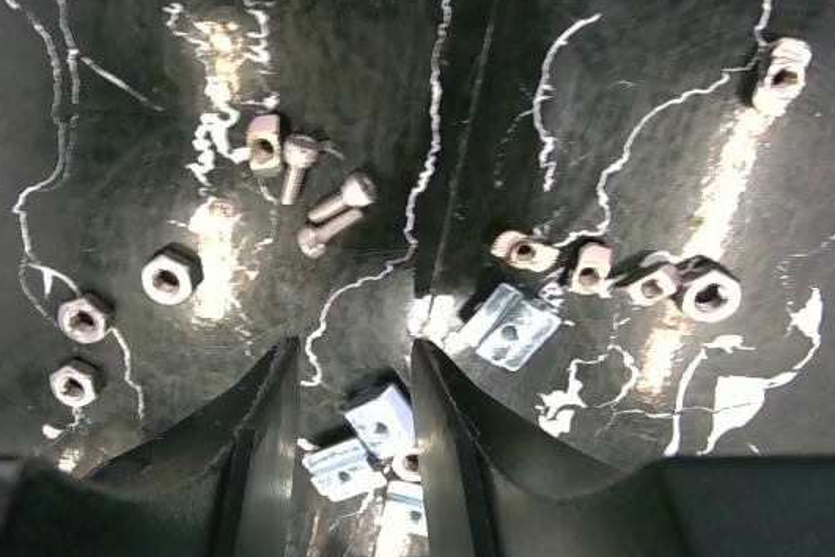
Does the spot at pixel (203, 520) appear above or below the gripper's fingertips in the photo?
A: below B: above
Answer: A
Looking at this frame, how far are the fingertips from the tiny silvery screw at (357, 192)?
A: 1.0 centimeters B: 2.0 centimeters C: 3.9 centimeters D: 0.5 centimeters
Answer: C
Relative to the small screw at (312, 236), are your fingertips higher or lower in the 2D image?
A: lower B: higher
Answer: A
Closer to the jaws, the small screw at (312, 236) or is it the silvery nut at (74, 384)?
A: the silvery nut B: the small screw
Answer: B
